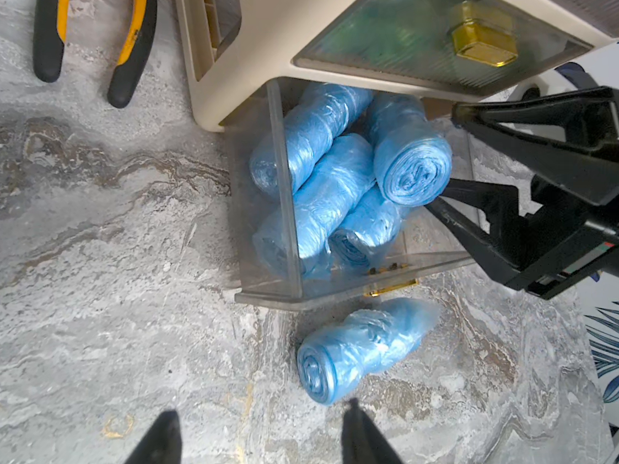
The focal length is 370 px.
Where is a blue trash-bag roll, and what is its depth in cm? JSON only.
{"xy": [352, 349], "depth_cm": 23.4}
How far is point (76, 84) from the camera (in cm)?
20.2
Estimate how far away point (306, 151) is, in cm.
21.6
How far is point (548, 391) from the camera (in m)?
0.44
